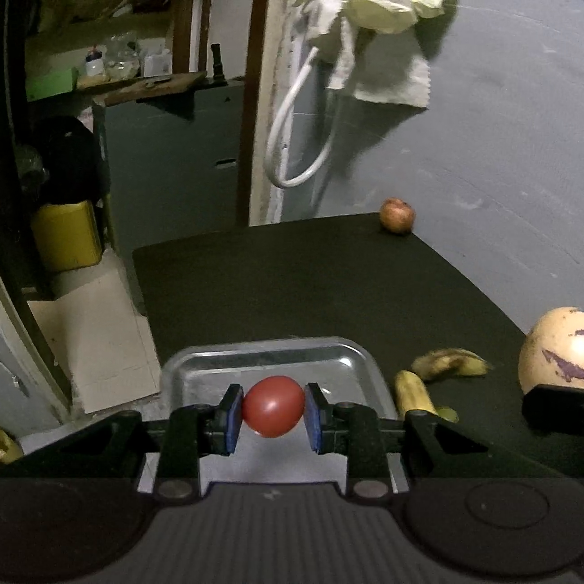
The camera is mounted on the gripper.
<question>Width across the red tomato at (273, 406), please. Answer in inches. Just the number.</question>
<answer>1.1</answer>
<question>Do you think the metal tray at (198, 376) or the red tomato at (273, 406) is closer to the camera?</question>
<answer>red tomato</answer>
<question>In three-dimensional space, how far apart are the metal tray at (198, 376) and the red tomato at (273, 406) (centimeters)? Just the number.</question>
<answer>17.0</answer>
